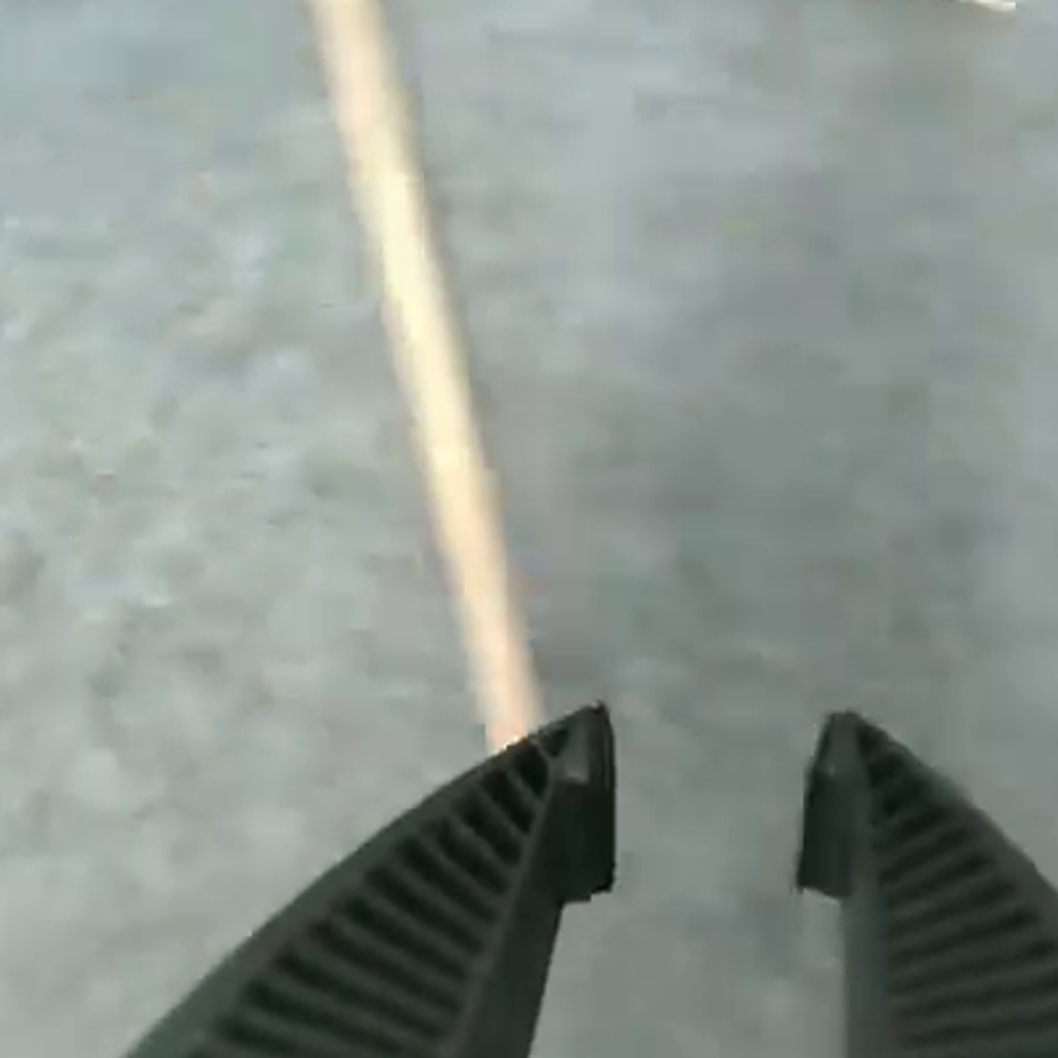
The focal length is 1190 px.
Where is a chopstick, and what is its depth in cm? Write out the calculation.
Position in the image: (425, 369)
Edges: (387, 336), (454, 320)
Span in the image = sqrt((454 - 387)^2 + (336 - 320)^2) = 69 px
Real span ≈ 1.0 cm
Distance = focal length * real span / span in the image = 1190 * 1.0 / 69 = 17.2 cm
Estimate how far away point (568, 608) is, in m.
0.162
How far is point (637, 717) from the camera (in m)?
0.157
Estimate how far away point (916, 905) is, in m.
0.100
